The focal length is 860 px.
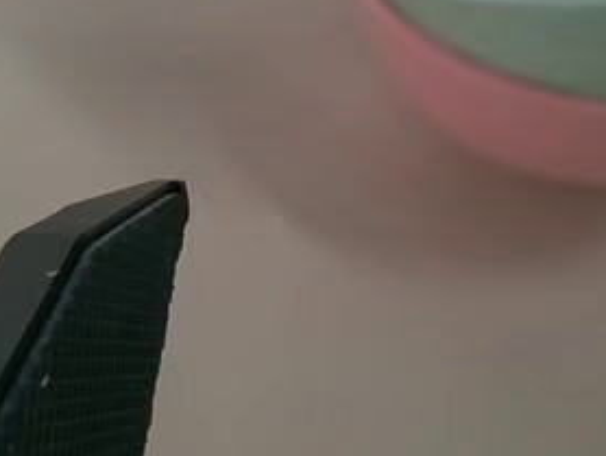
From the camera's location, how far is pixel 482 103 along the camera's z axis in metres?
0.184

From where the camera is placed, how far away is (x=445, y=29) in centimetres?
17.5

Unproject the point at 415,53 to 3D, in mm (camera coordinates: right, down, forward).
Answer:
(25, -38, 186)

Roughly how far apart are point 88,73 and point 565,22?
165 millimetres

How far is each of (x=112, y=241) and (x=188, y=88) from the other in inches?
7.48

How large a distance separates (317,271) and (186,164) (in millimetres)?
53

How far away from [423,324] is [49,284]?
142mm

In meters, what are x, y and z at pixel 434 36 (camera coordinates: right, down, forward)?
(0.028, -0.041, 0.180)

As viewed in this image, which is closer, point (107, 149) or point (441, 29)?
point (441, 29)

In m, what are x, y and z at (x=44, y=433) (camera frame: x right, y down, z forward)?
(-0.019, 0.015, 0.068)

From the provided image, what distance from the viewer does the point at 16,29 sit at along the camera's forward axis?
291mm

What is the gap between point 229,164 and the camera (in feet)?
0.797

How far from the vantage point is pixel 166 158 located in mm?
247

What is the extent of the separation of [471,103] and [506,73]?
0.014 meters

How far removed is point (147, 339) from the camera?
0.091 metres

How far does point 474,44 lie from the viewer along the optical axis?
173 mm

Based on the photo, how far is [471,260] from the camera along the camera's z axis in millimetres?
215

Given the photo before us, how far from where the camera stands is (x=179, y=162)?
0.805 feet
